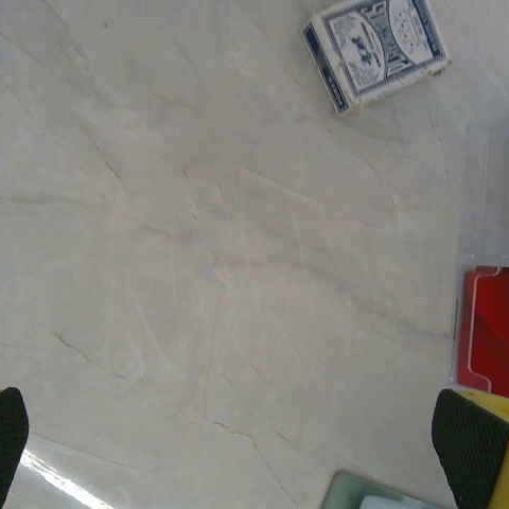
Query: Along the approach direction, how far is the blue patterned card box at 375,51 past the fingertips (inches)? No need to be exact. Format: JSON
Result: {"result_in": 9}
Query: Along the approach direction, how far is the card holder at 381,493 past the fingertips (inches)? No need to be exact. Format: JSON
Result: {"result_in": 5}
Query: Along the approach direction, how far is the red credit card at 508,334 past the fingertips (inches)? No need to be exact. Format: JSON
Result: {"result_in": 6}
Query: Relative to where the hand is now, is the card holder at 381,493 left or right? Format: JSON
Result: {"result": "right"}
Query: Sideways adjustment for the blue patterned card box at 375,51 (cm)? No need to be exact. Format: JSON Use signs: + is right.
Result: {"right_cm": 10}
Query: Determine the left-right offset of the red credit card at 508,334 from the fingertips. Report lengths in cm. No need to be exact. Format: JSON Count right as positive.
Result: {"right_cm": 20}
